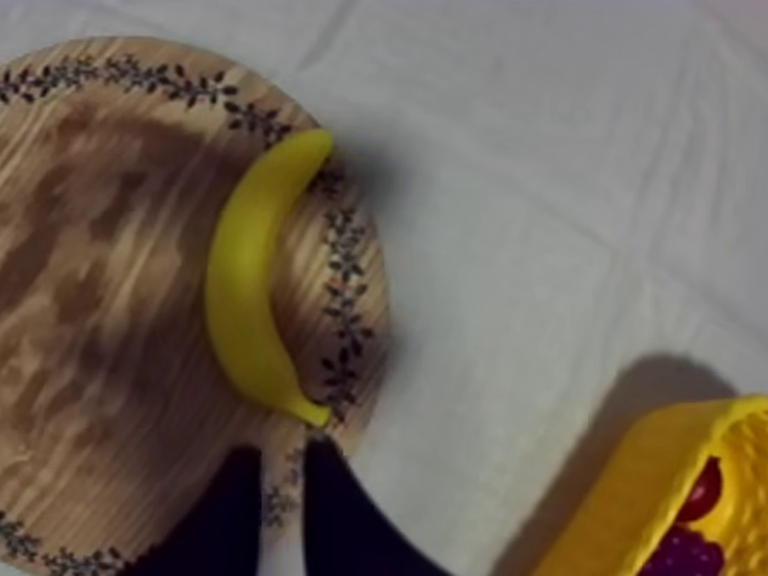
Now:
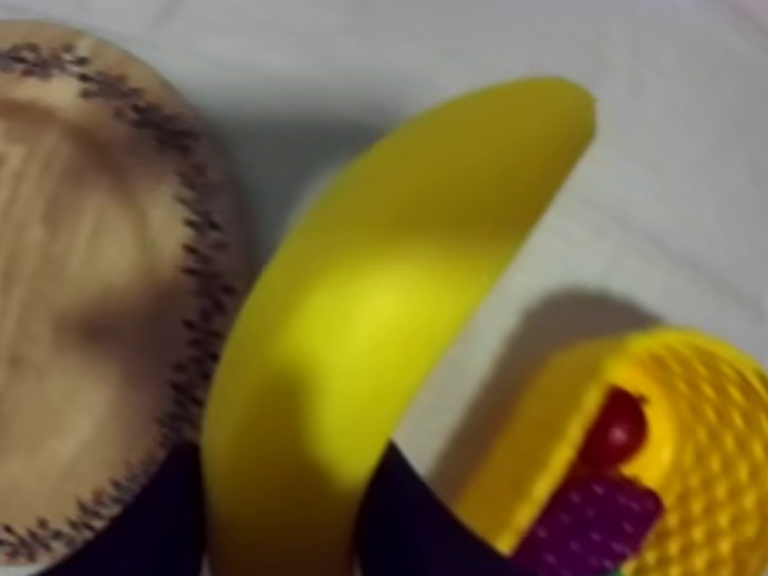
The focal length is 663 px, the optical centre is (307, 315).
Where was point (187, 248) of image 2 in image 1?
[330, 290]
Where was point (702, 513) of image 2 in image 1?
[758, 567]
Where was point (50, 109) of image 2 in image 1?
[195, 135]
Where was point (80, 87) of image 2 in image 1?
[229, 117]
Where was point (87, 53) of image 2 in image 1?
[235, 83]
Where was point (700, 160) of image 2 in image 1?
out of view
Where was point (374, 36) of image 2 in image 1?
[510, 102]
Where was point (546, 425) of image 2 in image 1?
[652, 479]
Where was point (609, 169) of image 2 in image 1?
[702, 245]
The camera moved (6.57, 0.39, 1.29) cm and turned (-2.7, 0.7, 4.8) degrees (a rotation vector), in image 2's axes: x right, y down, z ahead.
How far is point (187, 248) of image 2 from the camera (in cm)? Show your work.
Same point in image 1: (330, 290)
Lens distortion: small
With the camera's turn undone = (330, 290) rotated by (2.7, -0.7, -4.8) degrees = (318, 257)
Shift in x = 318 - 187 = 131 px
Pixels from centre = 318 - 307 = 11 px
Depth = (focal length × move right - pixels from centre × move ahead) / shift = (663 × 6.57 - 11 × 1.29) / 131 = (4355.91 - 14.19) / 131 = 4341.72 / 131 = 33.1 cm
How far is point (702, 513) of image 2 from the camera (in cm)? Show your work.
Same point in image 1: (758, 567)
Lens distortion: too large to triangulate
Depth ≈ 33.7 cm
